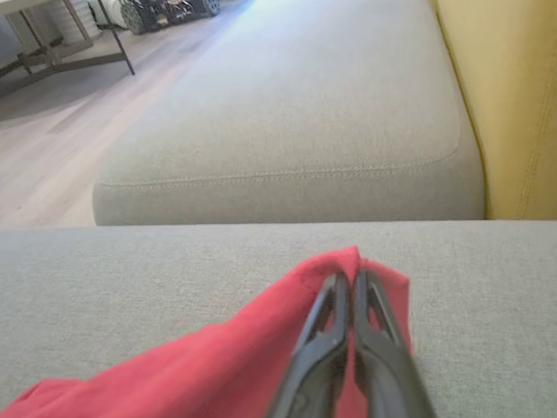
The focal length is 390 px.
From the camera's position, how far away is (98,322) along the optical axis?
0.301 metres

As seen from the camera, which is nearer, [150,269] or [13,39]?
[150,269]

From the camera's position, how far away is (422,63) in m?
0.650

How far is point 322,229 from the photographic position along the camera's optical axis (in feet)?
1.173

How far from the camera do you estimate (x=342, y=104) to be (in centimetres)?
55.9

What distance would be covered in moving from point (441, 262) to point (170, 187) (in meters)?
0.392

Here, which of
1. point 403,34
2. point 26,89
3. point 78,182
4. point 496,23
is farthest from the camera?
point 26,89

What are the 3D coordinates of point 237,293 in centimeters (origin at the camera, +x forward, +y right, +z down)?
(29.1, -3.0, 6.3)

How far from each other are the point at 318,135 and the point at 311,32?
446mm

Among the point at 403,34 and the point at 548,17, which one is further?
the point at 403,34

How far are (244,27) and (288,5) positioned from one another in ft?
0.598

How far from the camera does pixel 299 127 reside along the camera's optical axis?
1.761ft

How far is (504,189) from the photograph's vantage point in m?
0.426

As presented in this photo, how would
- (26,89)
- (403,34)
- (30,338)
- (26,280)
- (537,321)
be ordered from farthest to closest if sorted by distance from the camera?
(26,89) > (403,34) > (26,280) > (30,338) > (537,321)

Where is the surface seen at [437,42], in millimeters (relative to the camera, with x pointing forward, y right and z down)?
(748, 311, -328)

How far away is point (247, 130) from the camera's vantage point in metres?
0.563

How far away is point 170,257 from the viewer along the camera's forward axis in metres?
0.354

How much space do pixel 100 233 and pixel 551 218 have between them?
1.586 ft

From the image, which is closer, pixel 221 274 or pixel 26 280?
pixel 221 274

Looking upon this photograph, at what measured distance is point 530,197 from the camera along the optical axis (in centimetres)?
39.4

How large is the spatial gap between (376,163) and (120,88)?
77.53 inches

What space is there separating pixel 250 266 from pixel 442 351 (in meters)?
0.165

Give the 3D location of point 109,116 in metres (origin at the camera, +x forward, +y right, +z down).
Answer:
(1.838, -0.707, -0.389)
